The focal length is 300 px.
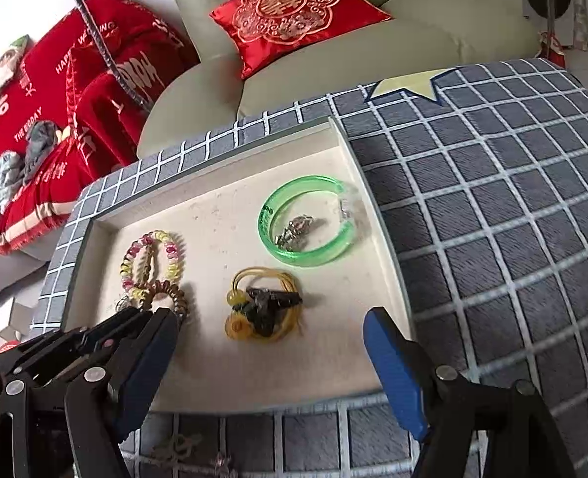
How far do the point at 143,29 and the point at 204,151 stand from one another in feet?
3.811

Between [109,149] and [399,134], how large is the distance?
82.1 centimetres

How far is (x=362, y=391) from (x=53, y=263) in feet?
1.417

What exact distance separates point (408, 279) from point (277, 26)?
2.379ft

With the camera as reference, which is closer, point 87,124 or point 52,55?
point 87,124

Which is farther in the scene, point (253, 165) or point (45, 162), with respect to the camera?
point (45, 162)

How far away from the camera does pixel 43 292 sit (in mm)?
312

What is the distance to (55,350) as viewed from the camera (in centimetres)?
15.2

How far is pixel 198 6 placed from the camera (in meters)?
0.797

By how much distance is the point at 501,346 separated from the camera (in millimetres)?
140

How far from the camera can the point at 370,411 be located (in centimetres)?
14.9

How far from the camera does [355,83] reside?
0.496 m

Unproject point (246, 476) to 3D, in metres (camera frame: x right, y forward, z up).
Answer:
(-0.026, 0.144, -0.148)

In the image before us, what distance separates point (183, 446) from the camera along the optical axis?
16.3 centimetres

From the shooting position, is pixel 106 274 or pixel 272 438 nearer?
pixel 272 438

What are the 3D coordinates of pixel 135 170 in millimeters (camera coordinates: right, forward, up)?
(-228, 387, 98)

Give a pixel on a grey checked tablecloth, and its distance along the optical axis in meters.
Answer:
(500, 243), 0.172 meters

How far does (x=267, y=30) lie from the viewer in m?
0.636

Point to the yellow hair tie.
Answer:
(239, 326)
